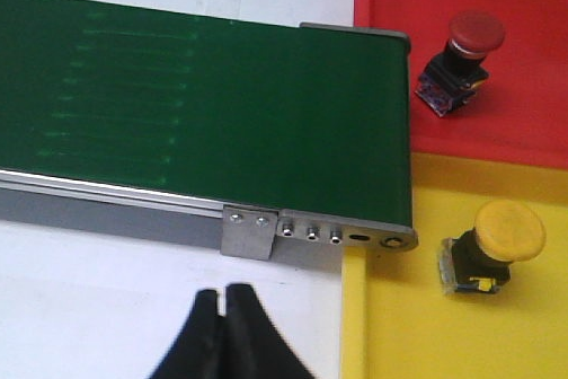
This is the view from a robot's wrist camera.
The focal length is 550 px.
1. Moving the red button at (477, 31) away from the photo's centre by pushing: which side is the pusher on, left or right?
left
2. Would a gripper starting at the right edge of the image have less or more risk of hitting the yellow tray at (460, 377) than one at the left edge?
more
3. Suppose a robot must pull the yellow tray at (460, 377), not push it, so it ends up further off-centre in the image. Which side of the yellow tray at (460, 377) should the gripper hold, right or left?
right
